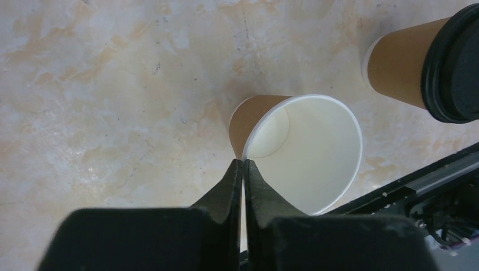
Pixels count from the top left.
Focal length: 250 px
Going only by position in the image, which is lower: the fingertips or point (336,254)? point (336,254)
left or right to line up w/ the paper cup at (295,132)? right
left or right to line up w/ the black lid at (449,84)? right
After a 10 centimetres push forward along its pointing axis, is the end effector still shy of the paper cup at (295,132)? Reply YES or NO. NO
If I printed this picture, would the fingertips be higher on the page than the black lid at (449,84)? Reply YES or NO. NO
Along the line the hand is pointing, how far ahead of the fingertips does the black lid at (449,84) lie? 6.0 centimetres
